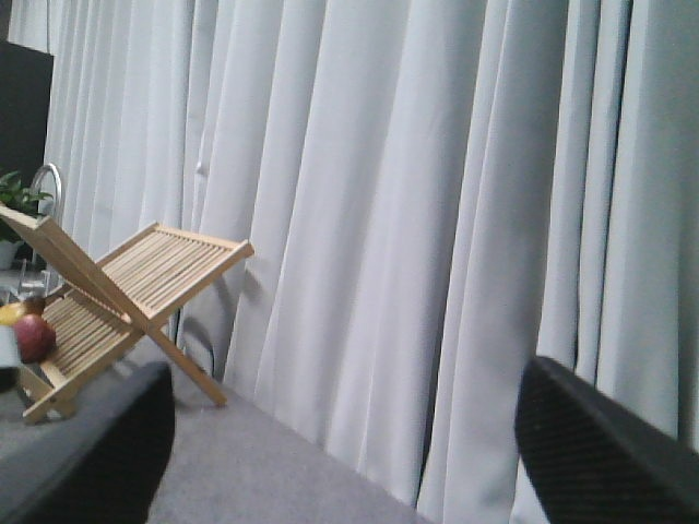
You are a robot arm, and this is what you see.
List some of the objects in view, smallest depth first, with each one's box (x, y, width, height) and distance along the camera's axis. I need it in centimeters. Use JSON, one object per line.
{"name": "white curtain", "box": [47, 0, 652, 524], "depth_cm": 68.3}
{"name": "red apple", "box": [13, 314, 43, 50], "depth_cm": 85.5}
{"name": "yellow fruit", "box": [0, 297, 46, 28], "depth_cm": 90.6}

